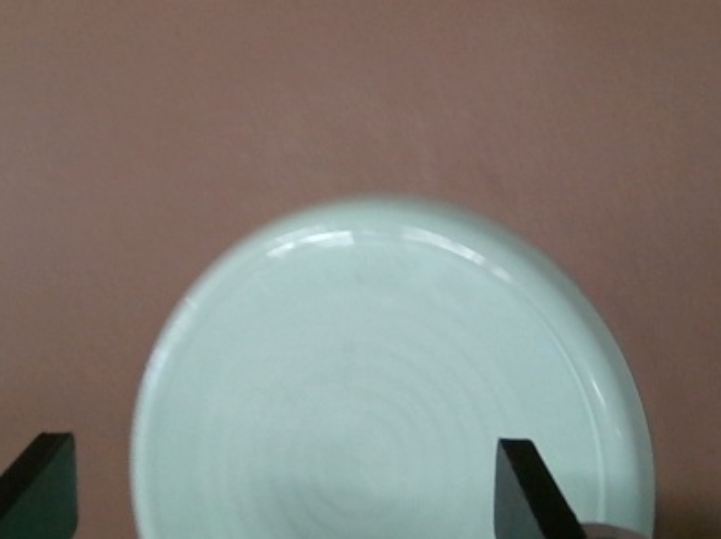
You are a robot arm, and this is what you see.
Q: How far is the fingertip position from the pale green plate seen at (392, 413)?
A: 0.077 meters
